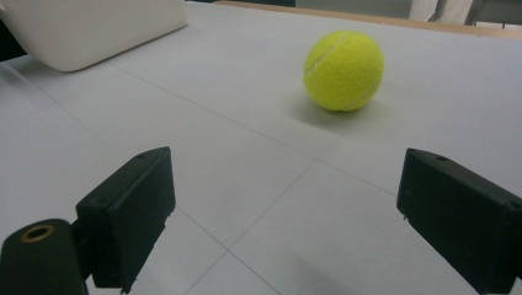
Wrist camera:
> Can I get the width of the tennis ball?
6.2 cm
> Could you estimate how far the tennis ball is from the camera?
20.3 cm
